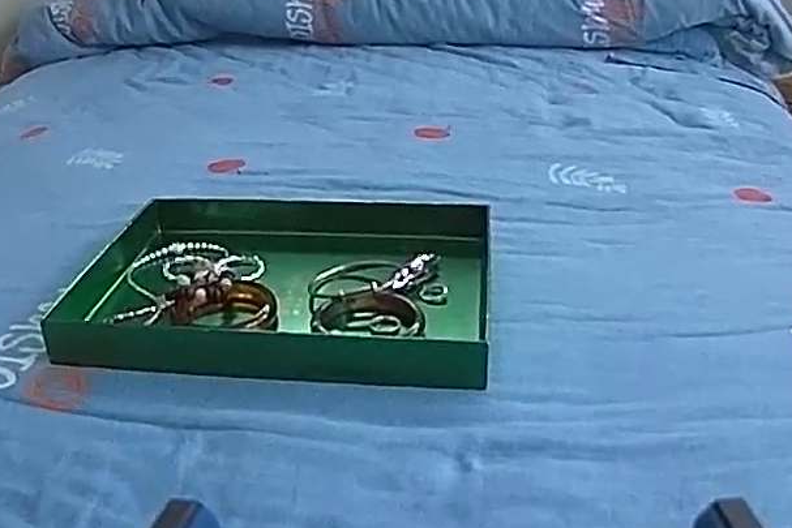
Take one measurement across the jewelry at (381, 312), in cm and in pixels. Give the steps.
Real size ≈ 7.7 cm
Edge pixels: (312, 312), (423, 312)
Apparent size = 423 − 312 = 111 px
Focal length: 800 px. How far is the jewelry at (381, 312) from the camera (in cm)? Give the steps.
Depth = focal length × real size ÷ apparent size = 800 × 7.7 ÷ 111 = 55.5 cm
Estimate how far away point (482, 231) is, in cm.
67.2
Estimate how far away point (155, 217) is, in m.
0.670
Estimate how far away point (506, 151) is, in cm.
89.9
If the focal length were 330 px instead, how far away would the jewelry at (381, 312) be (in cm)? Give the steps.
Depth = focal length × real size ÷ apparent size = 330 × 7.7 ÷ 111 = 22.9 cm
